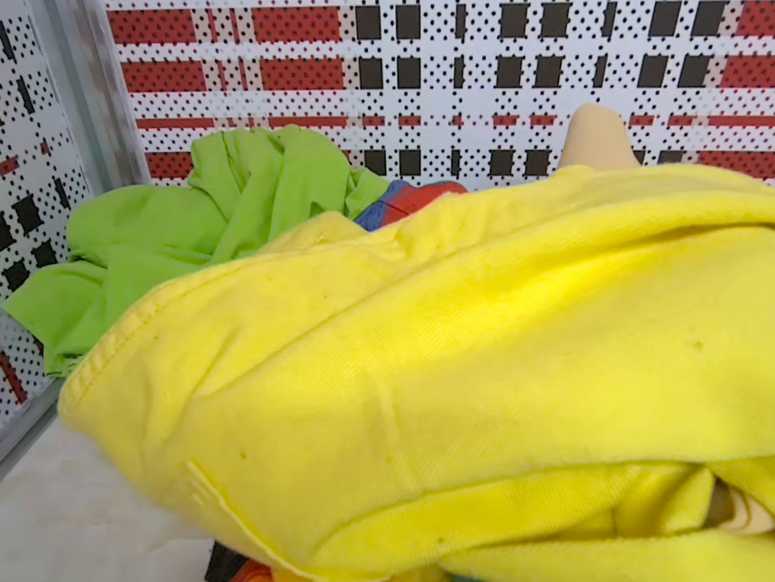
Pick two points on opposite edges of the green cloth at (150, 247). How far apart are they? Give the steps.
Real size ≈ 24.1 cm
Endpoints: (18, 320), (335, 146)
Size in the image = √((335 - 18)² + (320 - 146)²) = 362 px
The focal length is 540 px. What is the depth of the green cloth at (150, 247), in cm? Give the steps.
Depth = focal length × real size / size in the image = 540 × 24.1 / 362 = 36.0 cm
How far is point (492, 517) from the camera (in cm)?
13.8
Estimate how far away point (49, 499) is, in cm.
27.2
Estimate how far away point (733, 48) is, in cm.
40.1
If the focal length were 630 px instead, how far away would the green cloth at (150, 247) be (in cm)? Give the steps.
Depth = focal length × real size / size in the image = 630 × 24.1 / 362 = 41.9 cm
